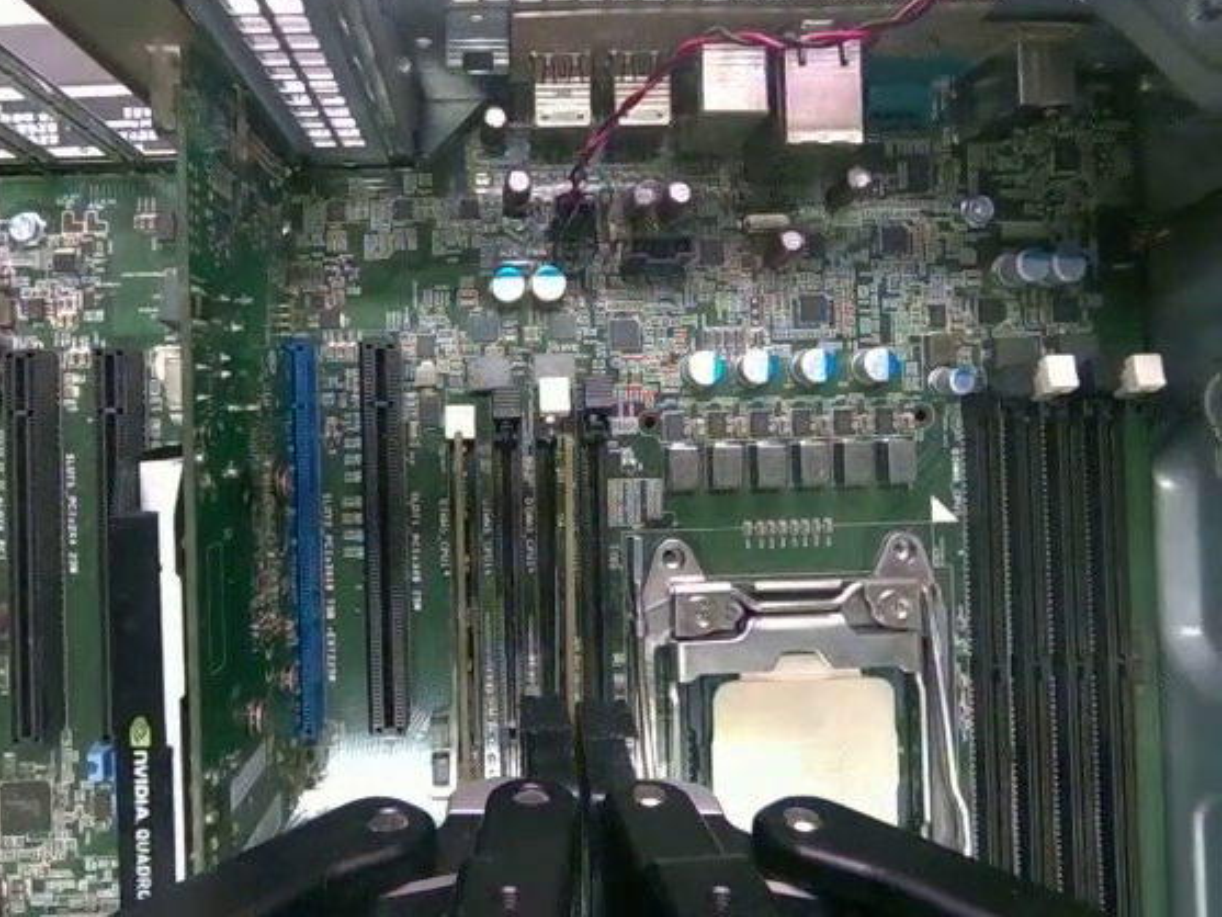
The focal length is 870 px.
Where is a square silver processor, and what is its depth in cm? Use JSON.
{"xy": [806, 733], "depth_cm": 20.0}
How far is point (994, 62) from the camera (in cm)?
19.5
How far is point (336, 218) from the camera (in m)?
0.208
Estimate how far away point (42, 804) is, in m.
0.202
